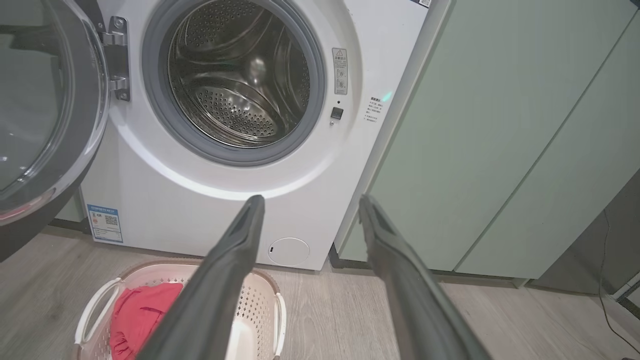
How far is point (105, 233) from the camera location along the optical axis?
0.59 metres

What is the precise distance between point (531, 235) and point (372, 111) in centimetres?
71.6

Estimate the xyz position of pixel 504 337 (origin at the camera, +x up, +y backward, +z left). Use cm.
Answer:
(-51.5, -73.6, -57.8)

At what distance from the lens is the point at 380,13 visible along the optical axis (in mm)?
415

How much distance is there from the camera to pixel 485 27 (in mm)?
447

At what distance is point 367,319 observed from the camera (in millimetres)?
666

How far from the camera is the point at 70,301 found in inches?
19.61

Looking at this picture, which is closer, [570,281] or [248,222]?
[248,222]

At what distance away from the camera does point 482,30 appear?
44.9 cm

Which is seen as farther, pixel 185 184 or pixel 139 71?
pixel 185 184

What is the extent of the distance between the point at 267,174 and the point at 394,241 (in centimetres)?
51.2

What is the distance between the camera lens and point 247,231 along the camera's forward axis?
0.09 m

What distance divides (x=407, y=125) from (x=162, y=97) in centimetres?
49.5

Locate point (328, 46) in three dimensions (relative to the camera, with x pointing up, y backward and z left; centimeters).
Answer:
(23.1, -44.8, -1.7)

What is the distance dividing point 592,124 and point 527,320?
686mm

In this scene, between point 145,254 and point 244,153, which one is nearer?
point 244,153

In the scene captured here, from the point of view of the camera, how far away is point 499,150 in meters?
0.59

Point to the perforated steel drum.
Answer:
[235, 85]
